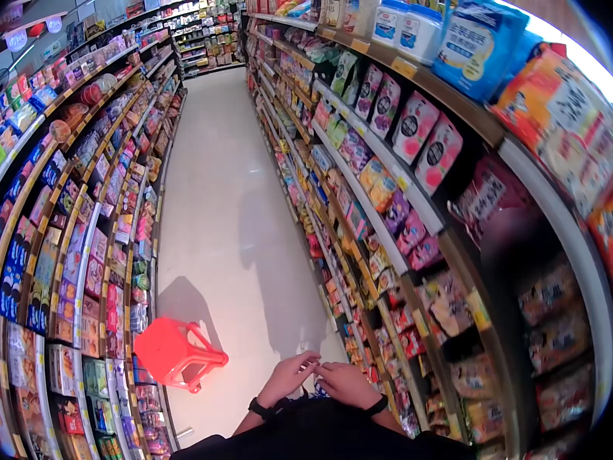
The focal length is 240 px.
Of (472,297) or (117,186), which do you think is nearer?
(472,297)

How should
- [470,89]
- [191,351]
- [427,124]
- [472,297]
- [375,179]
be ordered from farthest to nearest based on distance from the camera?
[191,351] > [375,179] > [427,124] > [472,297] > [470,89]

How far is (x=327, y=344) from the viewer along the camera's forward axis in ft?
4.76

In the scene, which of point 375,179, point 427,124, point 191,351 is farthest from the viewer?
point 191,351

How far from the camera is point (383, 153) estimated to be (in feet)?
2.13

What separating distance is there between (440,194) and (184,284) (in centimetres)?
183.5

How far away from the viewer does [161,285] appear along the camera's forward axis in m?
1.67

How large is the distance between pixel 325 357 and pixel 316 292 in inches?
18.70

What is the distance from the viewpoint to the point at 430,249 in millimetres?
597

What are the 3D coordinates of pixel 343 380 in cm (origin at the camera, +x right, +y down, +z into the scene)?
(8.2, 31.2, 41.4)

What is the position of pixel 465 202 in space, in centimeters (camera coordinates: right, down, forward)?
(40.0, -6.8, 48.6)

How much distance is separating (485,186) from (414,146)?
0.756 feet

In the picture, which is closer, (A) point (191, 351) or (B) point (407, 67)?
(B) point (407, 67)

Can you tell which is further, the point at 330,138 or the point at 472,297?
the point at 330,138

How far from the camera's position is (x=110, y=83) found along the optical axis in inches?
43.04

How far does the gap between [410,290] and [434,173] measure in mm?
365

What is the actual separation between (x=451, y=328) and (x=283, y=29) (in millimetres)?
2085

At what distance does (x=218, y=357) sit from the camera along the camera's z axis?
132.1 cm

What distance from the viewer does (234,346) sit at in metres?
1.40

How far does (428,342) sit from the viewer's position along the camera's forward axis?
582 millimetres

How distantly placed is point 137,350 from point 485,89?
5.544ft

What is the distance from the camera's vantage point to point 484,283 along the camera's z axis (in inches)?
18.90

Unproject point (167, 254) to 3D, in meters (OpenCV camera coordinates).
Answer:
(-1.258, 0.225, 1.863)
